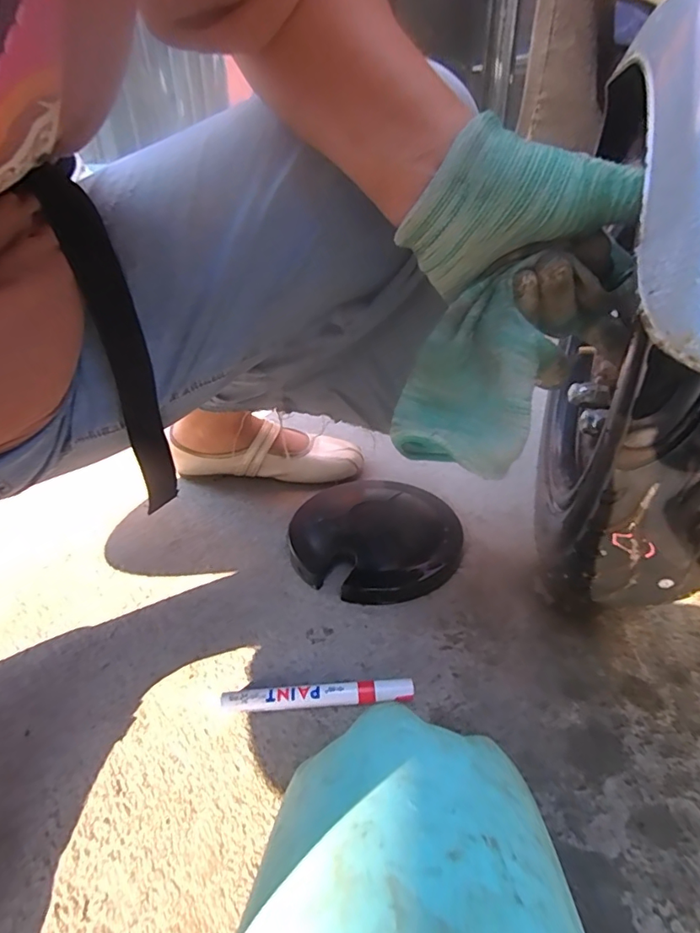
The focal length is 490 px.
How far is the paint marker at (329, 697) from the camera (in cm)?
36.3
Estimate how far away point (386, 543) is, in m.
0.499
